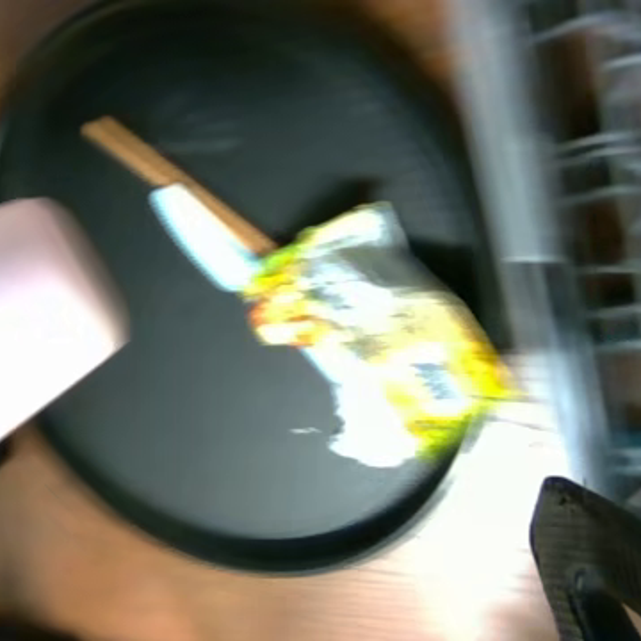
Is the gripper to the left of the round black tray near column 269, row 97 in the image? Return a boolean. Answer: true
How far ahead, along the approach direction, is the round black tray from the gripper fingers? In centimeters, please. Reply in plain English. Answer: Approximately 24.5 cm.
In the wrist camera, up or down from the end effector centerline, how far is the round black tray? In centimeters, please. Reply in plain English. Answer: Should be 5.1 cm up.
